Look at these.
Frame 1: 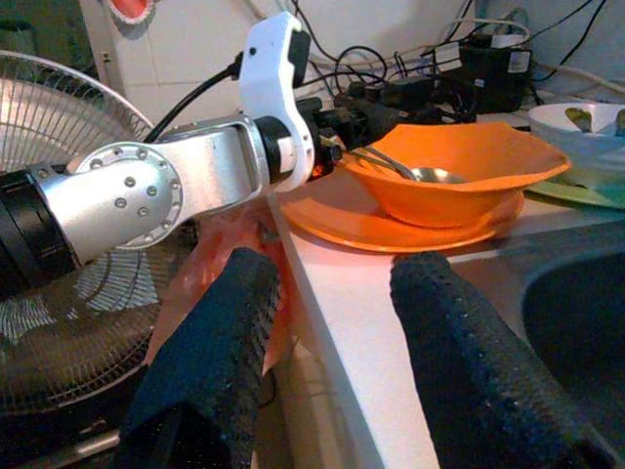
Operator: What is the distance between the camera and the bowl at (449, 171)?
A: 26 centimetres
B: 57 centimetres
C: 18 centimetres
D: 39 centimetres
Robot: D: 39 centimetres
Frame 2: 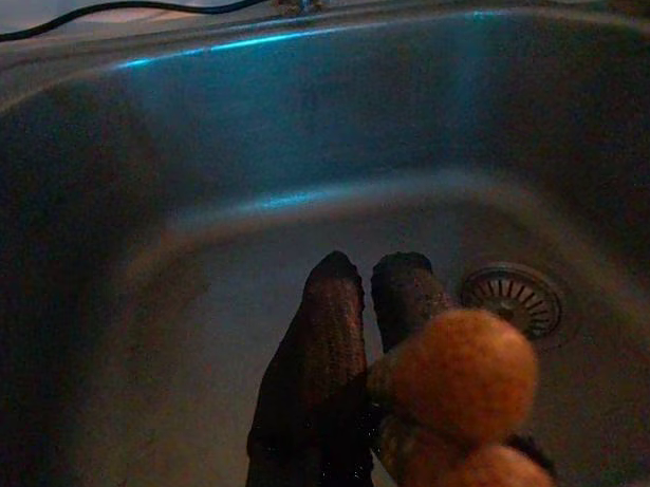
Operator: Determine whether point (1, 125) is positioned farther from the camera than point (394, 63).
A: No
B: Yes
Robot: A: No
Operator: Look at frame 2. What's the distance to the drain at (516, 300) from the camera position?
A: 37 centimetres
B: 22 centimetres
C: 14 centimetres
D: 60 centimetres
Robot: A: 37 centimetres
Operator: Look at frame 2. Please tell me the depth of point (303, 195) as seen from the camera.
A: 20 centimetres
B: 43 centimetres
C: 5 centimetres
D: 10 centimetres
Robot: B: 43 centimetres
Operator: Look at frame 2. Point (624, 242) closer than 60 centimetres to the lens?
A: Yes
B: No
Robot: A: Yes
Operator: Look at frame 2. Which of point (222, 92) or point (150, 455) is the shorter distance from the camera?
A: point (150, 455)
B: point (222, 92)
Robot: A: point (150, 455)
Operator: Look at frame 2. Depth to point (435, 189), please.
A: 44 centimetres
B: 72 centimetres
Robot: A: 44 centimetres
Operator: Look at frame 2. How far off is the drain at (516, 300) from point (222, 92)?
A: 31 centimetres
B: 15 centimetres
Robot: A: 31 centimetres
